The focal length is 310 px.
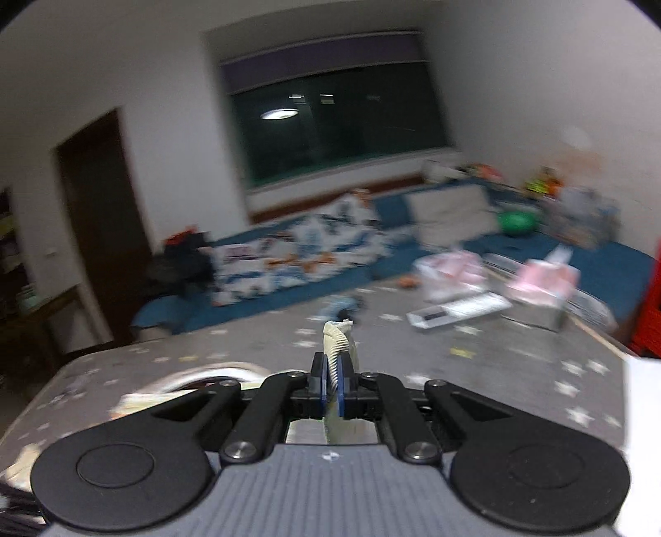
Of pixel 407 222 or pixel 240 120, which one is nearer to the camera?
pixel 407 222

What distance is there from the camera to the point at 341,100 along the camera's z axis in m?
2.59

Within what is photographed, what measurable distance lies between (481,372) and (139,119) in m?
2.65

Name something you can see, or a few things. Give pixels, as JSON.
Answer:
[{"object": "ribbed cuff", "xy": [339, 337]}]

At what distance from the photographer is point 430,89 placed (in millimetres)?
2593

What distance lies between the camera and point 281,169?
2725 millimetres

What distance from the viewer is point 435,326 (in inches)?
17.56

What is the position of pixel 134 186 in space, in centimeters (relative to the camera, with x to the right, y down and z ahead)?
(-155.0, -78.1, 197.8)

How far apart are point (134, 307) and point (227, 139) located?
1.62 m

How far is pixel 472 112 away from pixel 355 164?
1198 mm

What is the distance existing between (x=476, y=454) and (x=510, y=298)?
0.43m

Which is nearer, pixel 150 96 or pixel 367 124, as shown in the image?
pixel 150 96

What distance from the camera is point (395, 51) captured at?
2431 millimetres

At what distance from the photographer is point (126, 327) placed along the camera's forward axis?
2326mm

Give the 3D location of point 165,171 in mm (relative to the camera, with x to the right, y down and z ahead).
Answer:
(-1251, -865, 1984)

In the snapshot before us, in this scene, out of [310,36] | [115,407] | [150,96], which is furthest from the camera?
[310,36]

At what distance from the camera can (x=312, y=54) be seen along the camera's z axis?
2382 mm

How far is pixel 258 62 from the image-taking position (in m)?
2.35
